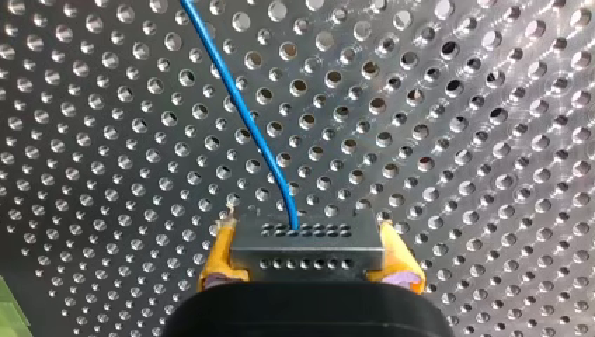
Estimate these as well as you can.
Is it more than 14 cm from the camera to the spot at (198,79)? yep
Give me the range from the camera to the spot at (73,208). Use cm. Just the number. 29.1
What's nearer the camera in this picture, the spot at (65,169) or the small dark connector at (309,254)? small dark connector at (309,254)
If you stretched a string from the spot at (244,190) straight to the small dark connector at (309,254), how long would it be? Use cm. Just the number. 16.3
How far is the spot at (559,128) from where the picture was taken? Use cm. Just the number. 22.6
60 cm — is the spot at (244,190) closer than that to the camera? yep
